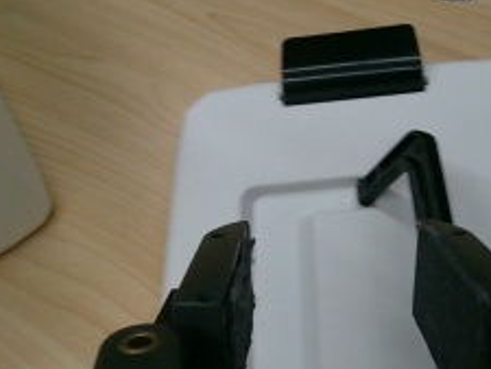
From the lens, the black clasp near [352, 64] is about 22 centimetres away.
